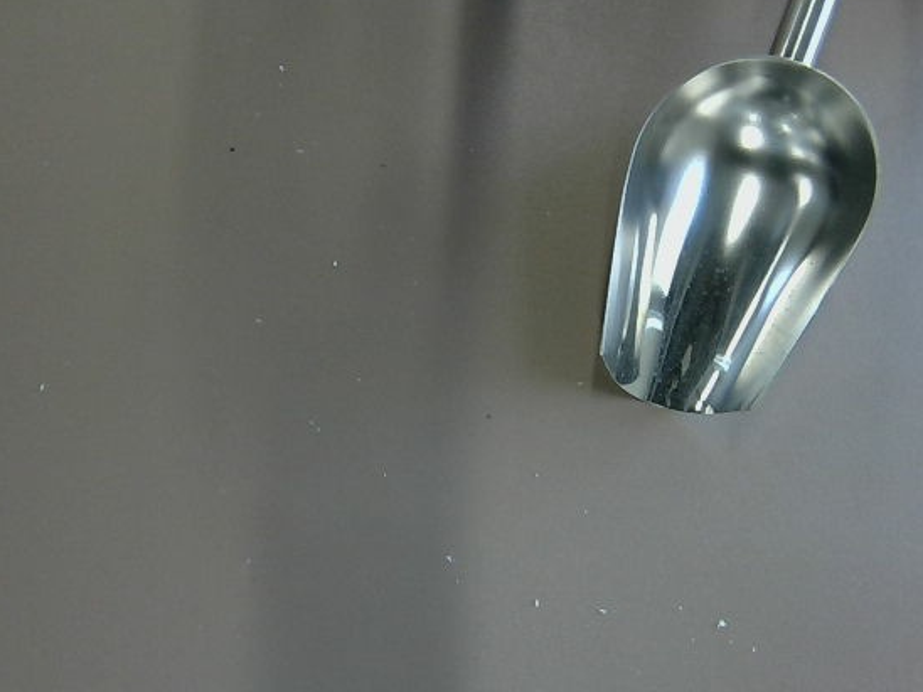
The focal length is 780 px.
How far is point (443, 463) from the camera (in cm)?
34.5
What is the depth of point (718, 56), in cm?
35.1
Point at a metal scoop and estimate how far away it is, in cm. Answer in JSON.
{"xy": [752, 177], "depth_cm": 32.0}
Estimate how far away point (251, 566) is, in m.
0.345
